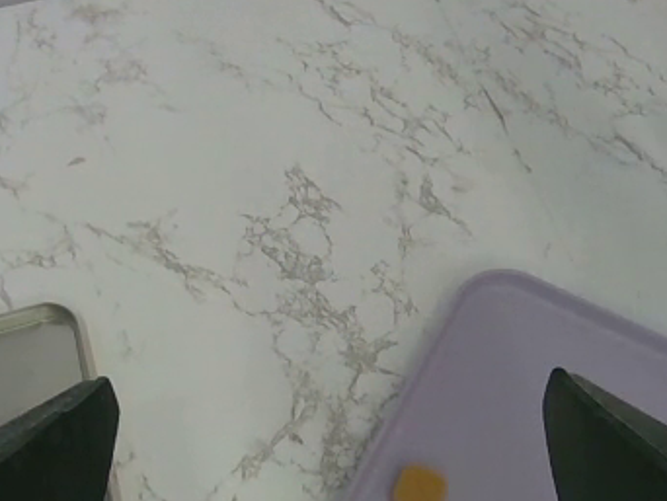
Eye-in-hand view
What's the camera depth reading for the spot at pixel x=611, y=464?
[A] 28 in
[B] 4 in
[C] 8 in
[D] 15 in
B
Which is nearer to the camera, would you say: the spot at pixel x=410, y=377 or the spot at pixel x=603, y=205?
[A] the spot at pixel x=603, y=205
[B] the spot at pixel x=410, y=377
B
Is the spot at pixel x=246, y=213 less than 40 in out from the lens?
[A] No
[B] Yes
B
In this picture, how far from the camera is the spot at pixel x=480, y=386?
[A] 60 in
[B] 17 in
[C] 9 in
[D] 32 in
B
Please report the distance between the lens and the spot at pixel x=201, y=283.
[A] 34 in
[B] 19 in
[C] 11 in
B
